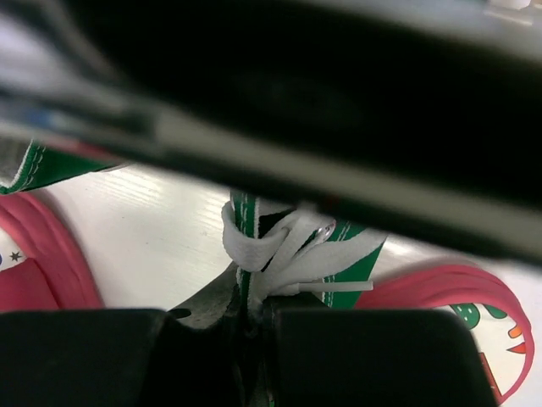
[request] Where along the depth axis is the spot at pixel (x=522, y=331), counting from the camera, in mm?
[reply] 186 mm
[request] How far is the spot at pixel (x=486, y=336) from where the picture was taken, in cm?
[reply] 18.9 cm
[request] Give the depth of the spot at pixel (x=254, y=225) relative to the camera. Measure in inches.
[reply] 3.5 in
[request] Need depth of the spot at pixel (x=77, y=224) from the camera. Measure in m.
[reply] 0.230 m
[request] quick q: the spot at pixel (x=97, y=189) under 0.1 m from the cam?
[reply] No
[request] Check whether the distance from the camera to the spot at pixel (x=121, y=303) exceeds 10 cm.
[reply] Yes
